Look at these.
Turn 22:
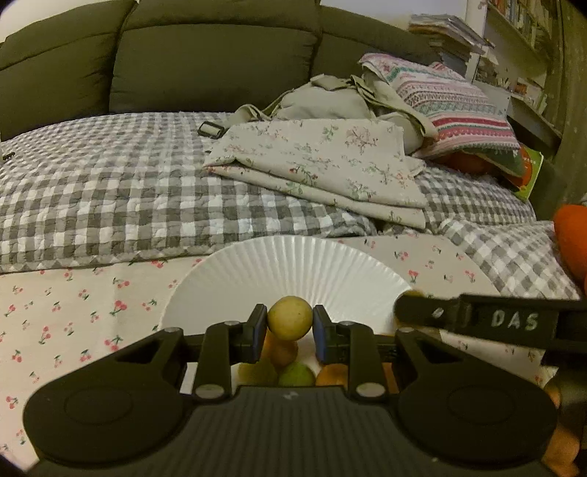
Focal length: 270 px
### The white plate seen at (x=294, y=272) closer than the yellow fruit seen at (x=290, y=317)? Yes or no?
No

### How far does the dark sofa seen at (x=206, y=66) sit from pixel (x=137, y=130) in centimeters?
28.3 centimetres

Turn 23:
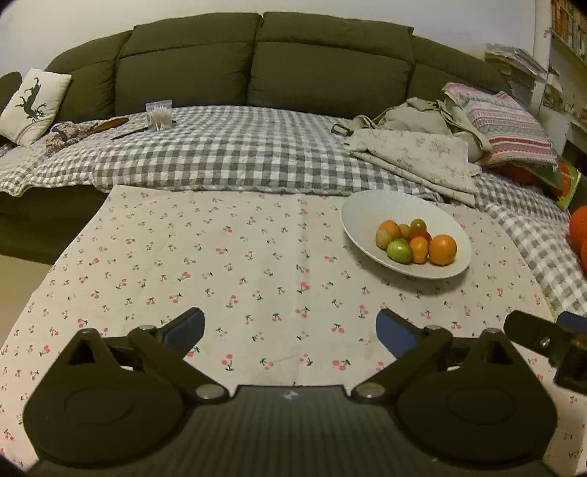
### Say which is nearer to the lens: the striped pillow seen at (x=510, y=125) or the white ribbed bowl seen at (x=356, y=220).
The white ribbed bowl

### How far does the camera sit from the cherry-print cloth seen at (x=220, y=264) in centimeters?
35.6 centimetres

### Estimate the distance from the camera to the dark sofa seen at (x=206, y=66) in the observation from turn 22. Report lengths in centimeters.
58.1 centimetres

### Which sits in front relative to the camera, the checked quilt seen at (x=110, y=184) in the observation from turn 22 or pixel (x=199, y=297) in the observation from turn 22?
Pixel (x=199, y=297) in the observation from turn 22

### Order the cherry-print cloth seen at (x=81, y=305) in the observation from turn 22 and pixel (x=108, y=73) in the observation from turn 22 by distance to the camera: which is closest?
The cherry-print cloth seen at (x=81, y=305) in the observation from turn 22

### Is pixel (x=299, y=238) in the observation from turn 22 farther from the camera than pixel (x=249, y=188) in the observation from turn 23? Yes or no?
No

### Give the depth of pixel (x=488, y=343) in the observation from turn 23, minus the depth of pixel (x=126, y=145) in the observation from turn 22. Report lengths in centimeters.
-29.0 centimetres

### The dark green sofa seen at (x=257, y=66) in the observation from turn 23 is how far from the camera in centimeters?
84.6 centimetres

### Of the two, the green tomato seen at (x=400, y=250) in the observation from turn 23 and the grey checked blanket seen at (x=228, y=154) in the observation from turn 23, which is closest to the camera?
The green tomato

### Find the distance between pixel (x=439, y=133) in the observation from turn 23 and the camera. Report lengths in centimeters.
63.6 centimetres

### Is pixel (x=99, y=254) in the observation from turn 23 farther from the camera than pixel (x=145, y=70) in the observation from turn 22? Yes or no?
No

